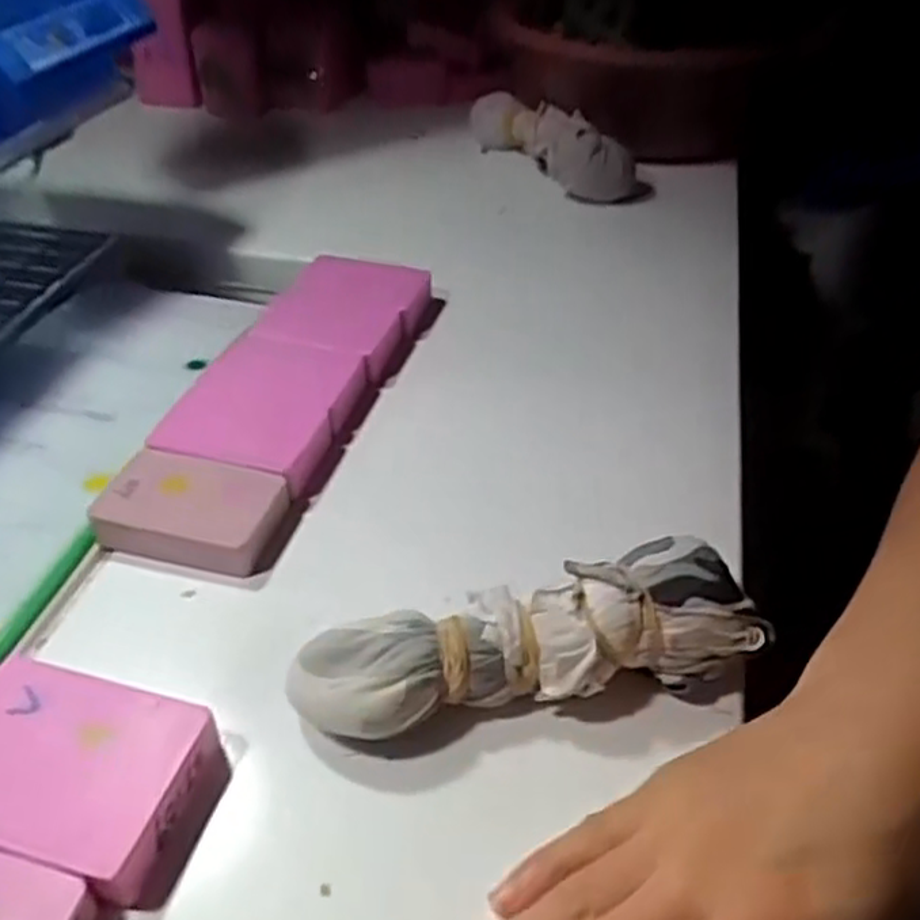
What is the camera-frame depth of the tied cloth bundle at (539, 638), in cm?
30.0
